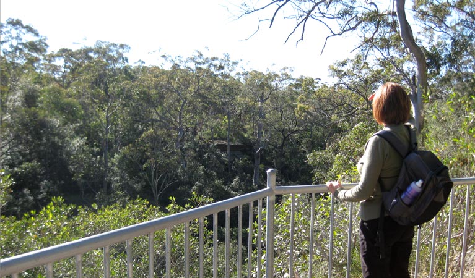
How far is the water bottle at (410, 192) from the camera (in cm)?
200.2
